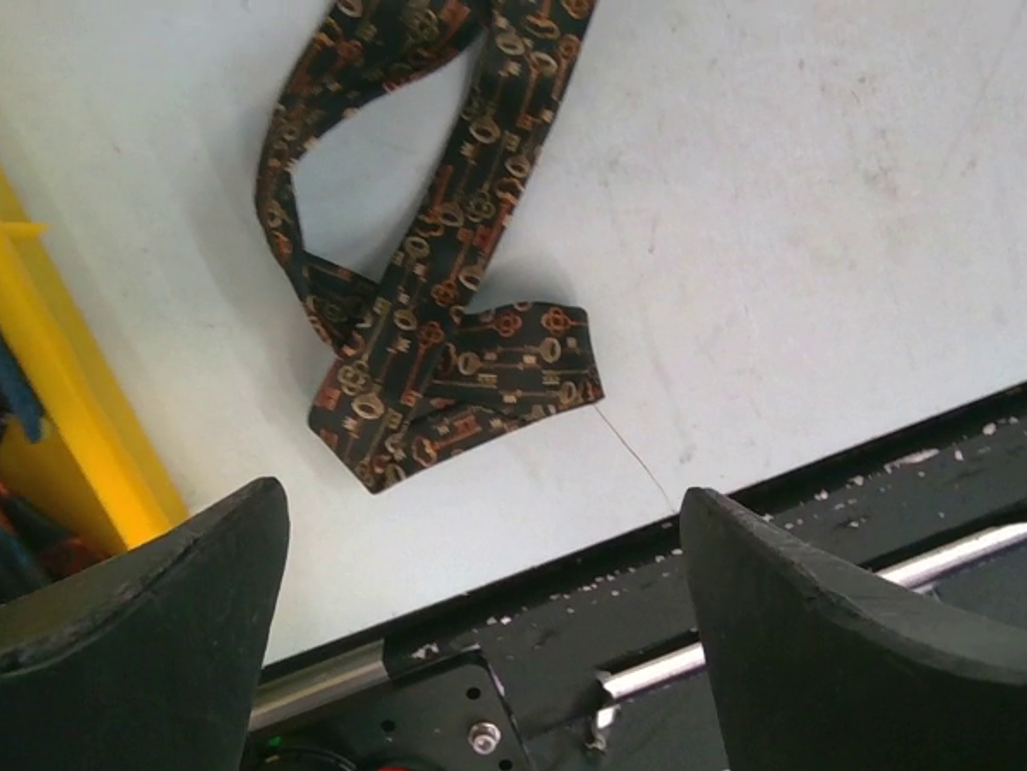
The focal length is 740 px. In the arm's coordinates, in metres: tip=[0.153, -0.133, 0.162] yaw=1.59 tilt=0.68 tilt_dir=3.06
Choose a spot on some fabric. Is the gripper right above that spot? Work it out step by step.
Fabric: pixel (446, 377)
Spot straight below the gripper: (454, 393)
Error right in the picture: about -0.003 m
Error up in the picture: about 0.005 m
Picture right, in the arm's axes = (cos(yaw), sin(yaw)) = (cos(1.59), sin(1.59)) = (-0.019, 1.000)
Picture up, in the arm's axes = (-sin(yaw), cos(yaw)) = (-1.000, -0.019)
Move = error right * picture right + error up * picture up = -0.003 * (-0.019, 1.000) + 0.005 * (-1.000, -0.019) = (-0.005, -0.003) m
Goal = tip + move = (0.153, -0.133) + (-0.005, -0.003) = (0.148, -0.136) m
Length of the move = sqrt((-0.005)^2 + (-0.003)^2) = 0.006 m
Lined up (within 0.02 m)? 0.006 < 0.02, so yes
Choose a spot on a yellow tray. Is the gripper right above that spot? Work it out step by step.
Yellow tray: pixel (107, 494)
Spot straight below the gripper: (454, 393)
Error right in the picture: about -0.114 m
Error up in the picture: about -0.026 m
Picture right, in the arm's axes = (cos(yaw), sin(yaw)) = (cos(1.59), sin(1.59)) = (-0.019, 1.000)
Picture up, in the arm's axes = (-sin(yaw), cos(yaw)) = (-1.000, -0.019)
Move = error right * picture right + error up * picture up = -0.114 * (-0.019, 1.000) + (-0.026) * (-1.000, -0.019) = (0.028, -0.114) m
Goal = tip + move = (0.153, -0.133) + (0.028, -0.114) = (0.181, -0.247) m
Length of the move = sqrt(0.028^2 + (-0.114)^2) = 0.117 m
Lined up (within 0.02 m)? 0.117 >= 0.02, so no
